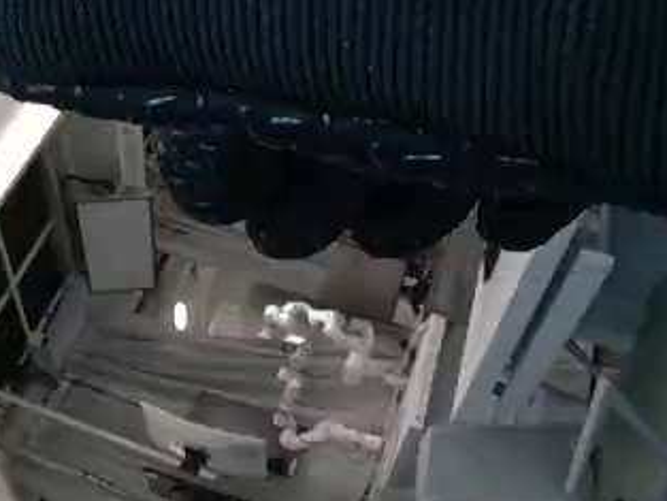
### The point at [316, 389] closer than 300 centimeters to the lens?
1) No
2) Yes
1

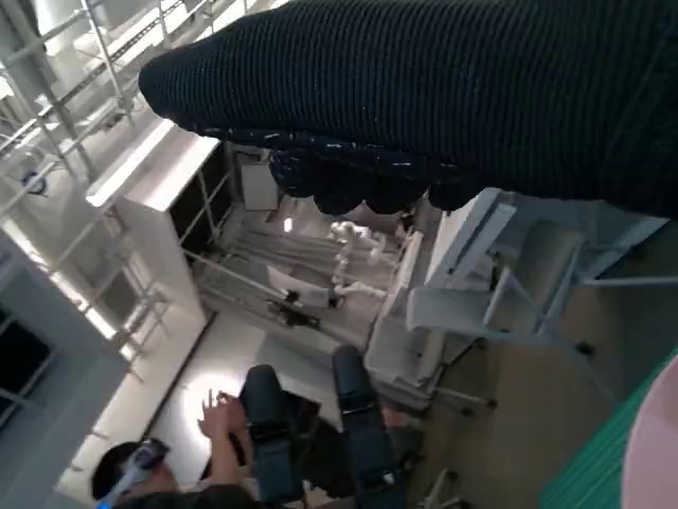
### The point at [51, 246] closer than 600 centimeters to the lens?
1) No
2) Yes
2

